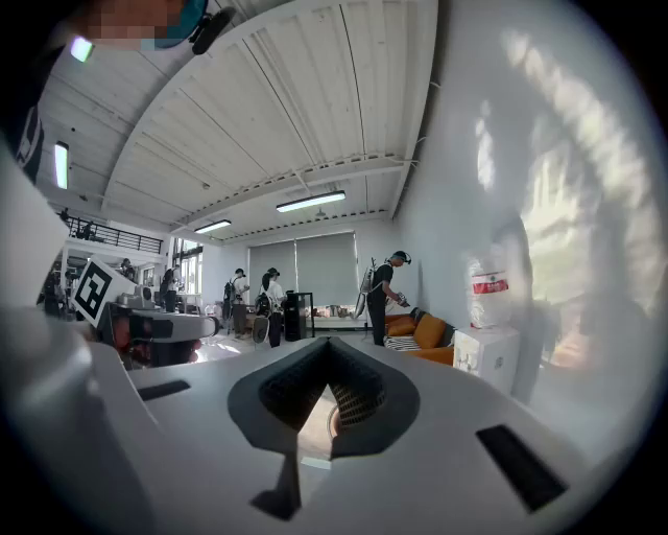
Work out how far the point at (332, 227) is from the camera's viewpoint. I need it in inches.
167 in from the camera.
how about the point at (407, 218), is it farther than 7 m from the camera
no
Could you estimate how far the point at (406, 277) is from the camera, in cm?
Close to 342 cm.
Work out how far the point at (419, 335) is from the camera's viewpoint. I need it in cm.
Approximately 171 cm.
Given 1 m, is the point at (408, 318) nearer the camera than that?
no
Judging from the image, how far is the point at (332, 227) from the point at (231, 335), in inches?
It comes to 154 in.
